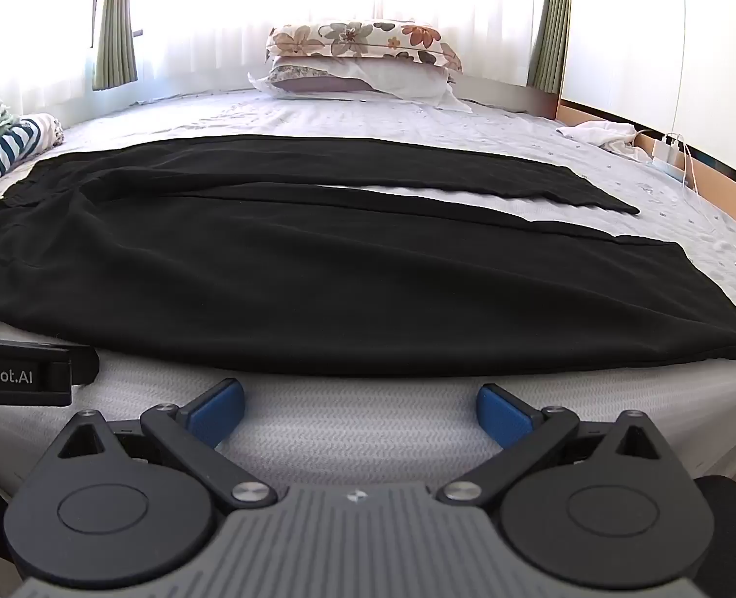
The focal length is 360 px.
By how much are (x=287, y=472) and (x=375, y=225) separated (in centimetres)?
20.9

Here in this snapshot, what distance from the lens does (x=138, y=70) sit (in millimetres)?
1342

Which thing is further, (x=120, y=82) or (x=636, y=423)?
(x=120, y=82)

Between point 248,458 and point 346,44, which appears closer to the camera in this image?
point 248,458

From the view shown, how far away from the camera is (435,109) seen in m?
1.08

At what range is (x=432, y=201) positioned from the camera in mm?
320

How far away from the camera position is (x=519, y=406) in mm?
107

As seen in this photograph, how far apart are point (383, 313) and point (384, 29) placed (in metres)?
1.28

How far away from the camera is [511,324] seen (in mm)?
193

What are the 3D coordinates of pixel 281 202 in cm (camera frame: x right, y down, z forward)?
(-7.8, -8.7, 31.3)

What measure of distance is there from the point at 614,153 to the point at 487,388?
1125 mm

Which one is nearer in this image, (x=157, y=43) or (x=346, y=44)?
(x=346, y=44)

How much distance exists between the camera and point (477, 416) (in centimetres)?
14.4

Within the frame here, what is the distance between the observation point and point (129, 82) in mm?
1310

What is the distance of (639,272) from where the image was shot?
0.27 m

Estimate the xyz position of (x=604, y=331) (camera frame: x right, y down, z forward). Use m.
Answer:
(0.143, 0.020, 0.186)

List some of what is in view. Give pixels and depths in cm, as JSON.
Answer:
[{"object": "white cloth", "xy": [601, 133], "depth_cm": 91.0}]

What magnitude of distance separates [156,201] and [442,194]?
0.970 ft
